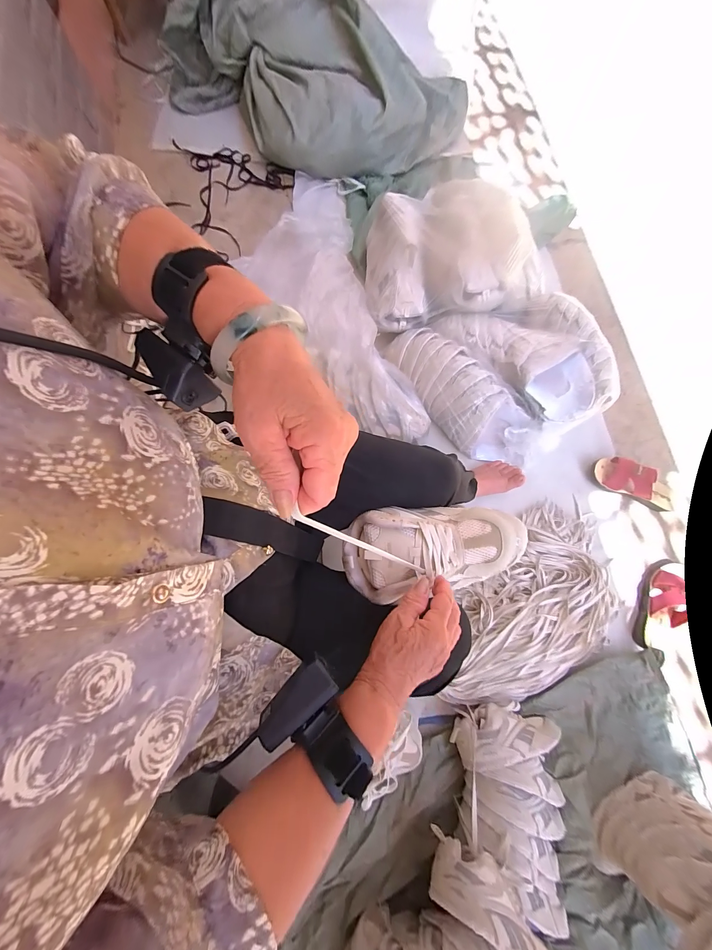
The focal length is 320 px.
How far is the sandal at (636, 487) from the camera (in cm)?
83.4
